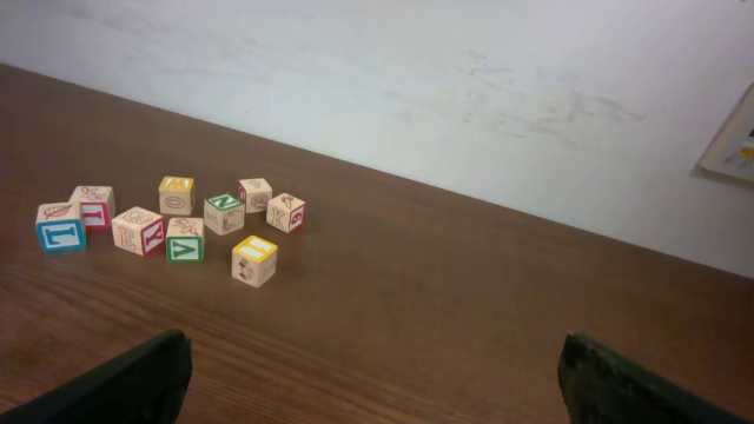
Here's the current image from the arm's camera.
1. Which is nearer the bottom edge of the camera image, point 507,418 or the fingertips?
Point 507,418.
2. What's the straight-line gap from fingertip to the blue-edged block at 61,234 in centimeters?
Approximately 35.7 centimetres.
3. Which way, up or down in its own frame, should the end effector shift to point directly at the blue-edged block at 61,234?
Down.
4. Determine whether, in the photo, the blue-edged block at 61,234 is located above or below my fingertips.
Above.
